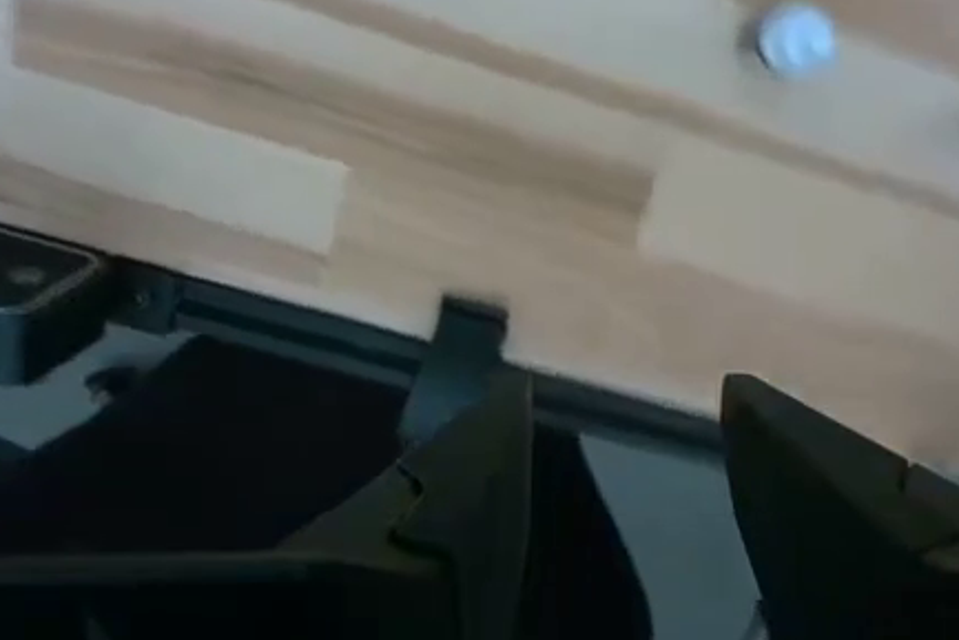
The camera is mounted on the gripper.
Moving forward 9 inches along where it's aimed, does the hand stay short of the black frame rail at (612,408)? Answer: no
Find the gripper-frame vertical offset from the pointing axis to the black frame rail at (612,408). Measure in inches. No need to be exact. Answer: A correction of 3 inches down.
